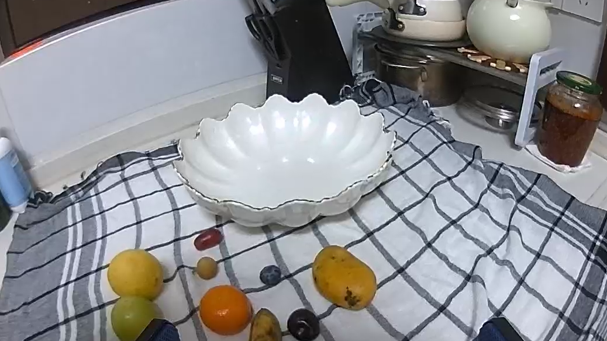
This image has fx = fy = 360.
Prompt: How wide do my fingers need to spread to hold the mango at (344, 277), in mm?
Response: Approx. 47 millimetres.

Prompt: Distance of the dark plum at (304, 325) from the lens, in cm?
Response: Approx. 29.5 centimetres.

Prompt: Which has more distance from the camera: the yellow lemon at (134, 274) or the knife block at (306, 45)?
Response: The knife block.

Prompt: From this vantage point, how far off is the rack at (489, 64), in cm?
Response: Approx. 52.0 centimetres.

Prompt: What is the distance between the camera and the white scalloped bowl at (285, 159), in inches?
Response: Approx. 21.0 inches.

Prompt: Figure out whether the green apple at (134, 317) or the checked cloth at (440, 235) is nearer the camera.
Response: The green apple.

